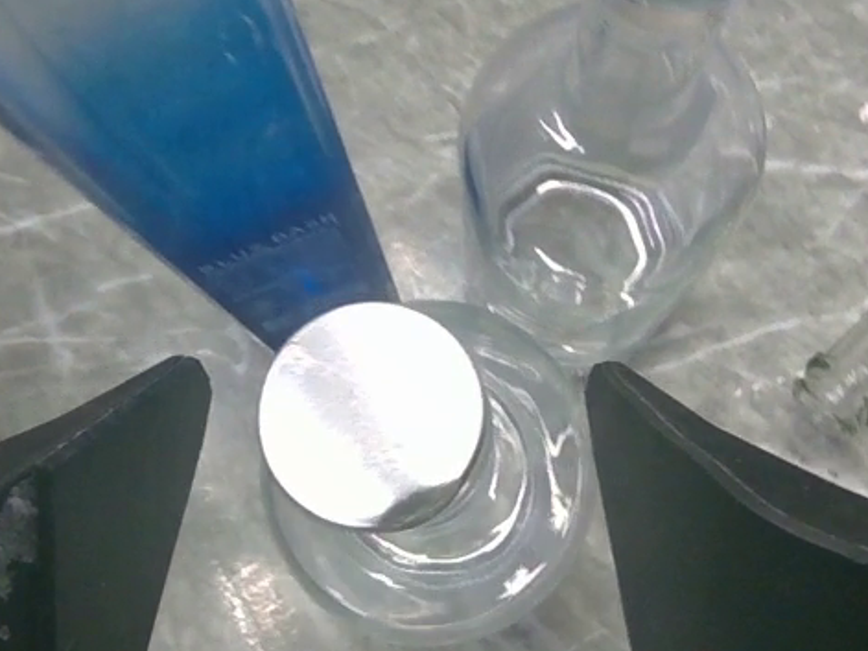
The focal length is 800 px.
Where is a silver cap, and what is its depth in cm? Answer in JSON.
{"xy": [371, 391], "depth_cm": 11.5}
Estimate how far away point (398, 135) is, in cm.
39.6
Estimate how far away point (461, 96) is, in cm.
40.0
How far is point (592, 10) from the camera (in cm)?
17.6
